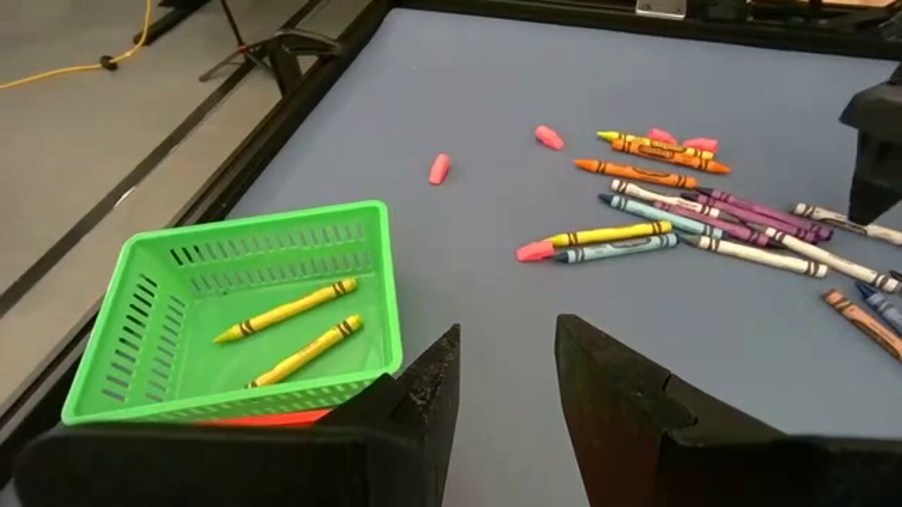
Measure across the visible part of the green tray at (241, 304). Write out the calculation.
True span: about 15.3 cm
Edge pixels: (87, 344), (396, 302)
Apparent span = sqrt((396 - 87)^2 + (344 - 302)^2) = 312 px
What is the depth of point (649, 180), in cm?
35.2
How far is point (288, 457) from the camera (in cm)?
3.5
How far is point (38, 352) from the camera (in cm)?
121.5
